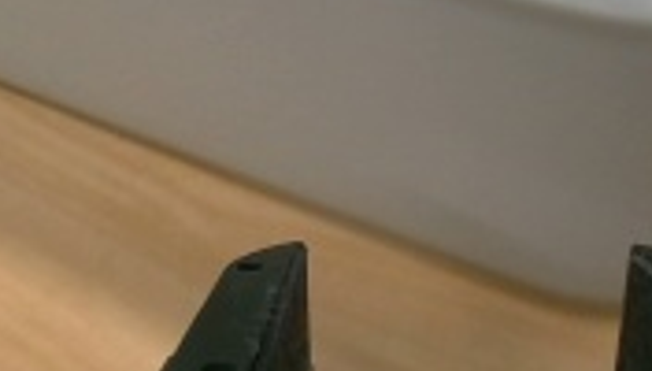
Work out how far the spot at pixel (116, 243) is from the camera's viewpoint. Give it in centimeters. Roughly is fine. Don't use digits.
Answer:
nineteen centimetres
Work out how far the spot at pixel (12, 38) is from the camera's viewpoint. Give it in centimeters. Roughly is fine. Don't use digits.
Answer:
twenty-one centimetres
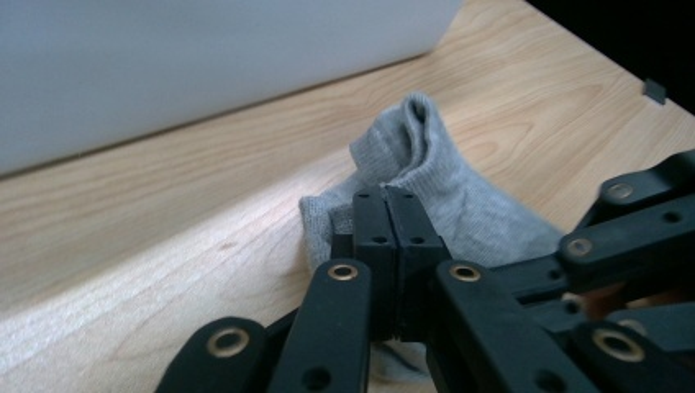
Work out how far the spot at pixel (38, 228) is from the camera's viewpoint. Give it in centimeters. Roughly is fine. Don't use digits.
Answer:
ten centimetres
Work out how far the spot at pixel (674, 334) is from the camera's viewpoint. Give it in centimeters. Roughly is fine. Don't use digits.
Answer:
seven centimetres
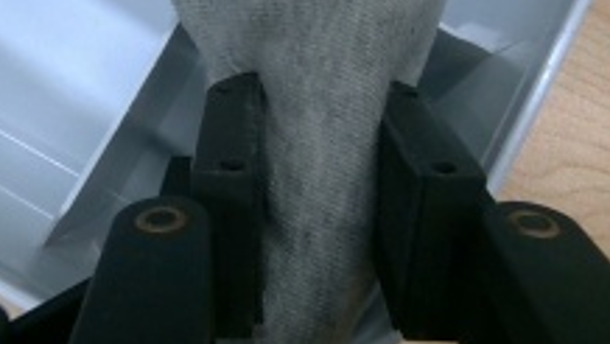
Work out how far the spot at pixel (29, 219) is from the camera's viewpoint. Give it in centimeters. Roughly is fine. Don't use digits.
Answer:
thirteen centimetres
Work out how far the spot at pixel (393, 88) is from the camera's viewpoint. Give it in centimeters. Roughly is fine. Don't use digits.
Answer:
nine centimetres
